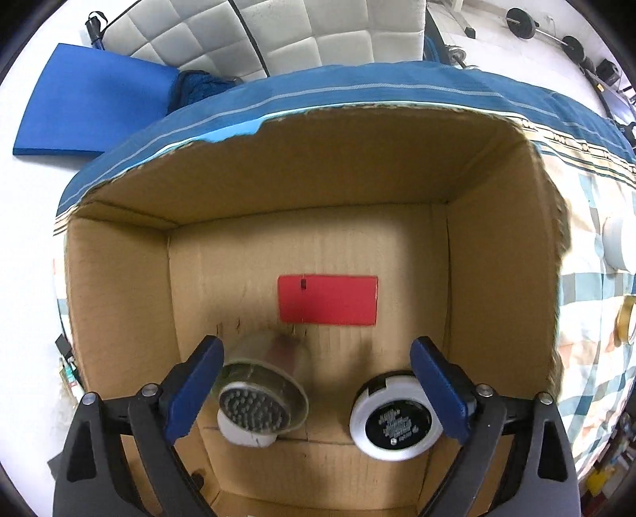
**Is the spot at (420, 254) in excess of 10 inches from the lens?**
Nope

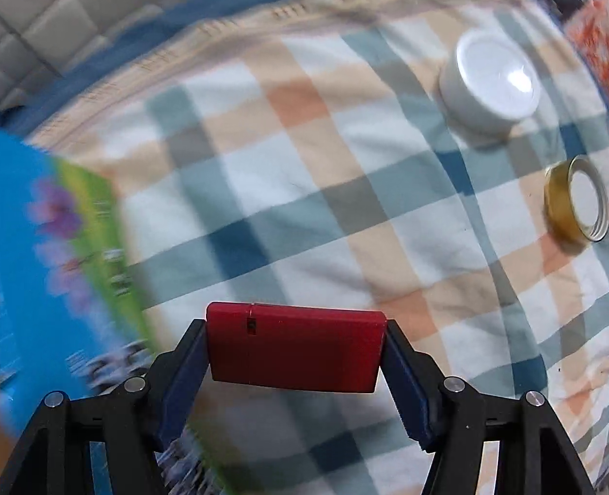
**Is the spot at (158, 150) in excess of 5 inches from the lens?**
Yep

